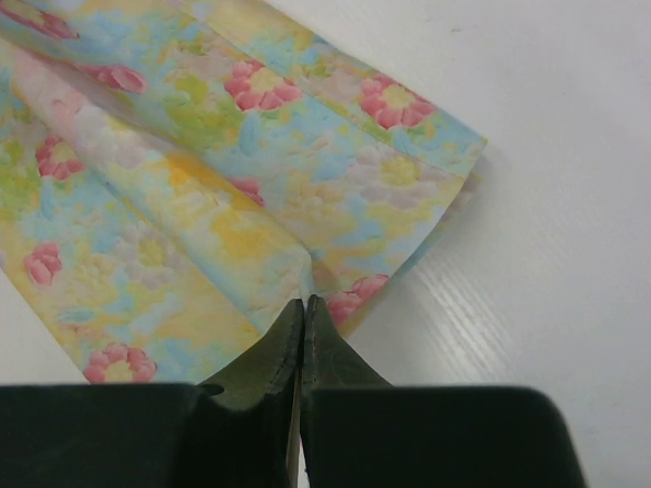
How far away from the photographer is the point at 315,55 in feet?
0.910

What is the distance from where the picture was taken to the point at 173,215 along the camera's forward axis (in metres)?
0.205

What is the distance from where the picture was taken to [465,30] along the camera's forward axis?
0.902 ft

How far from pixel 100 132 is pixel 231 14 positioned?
0.408 feet

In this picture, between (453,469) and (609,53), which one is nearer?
(453,469)

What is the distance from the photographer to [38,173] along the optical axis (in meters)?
0.301

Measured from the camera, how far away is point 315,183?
268mm

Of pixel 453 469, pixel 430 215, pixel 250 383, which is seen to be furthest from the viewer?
pixel 430 215

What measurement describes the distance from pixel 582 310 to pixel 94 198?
1.061 feet

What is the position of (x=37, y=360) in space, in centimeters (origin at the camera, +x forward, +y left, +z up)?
(31.6, 21.5, -8.7)

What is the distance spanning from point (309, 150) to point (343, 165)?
2.4cm

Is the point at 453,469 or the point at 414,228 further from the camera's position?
the point at 414,228

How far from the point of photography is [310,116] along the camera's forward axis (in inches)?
10.63

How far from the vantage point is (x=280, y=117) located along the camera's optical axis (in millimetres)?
272

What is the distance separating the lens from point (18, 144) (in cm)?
30.6

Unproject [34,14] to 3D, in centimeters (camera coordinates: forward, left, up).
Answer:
(29.0, 19.6, 15.4)

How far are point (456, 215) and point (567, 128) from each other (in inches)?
3.30

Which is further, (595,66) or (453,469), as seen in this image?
(595,66)

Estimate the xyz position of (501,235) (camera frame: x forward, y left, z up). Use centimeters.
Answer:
(26.8, -10.9, 0.5)

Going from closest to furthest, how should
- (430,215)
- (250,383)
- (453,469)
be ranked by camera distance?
(453,469) → (250,383) → (430,215)

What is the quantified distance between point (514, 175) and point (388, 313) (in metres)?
0.116

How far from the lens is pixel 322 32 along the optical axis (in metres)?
0.289

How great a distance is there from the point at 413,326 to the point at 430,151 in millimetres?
109
